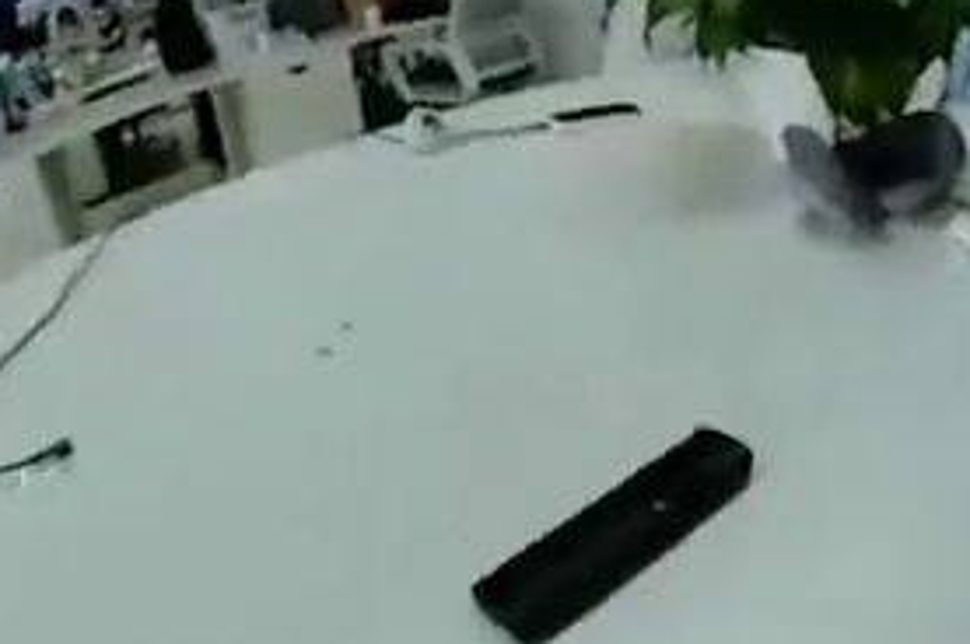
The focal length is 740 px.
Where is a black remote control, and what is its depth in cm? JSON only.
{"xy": [614, 533], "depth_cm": 32.1}
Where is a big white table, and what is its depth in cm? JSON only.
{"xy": [299, 533], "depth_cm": 36.7}
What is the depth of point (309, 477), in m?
0.402
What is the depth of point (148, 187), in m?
3.726
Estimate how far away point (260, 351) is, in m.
0.536
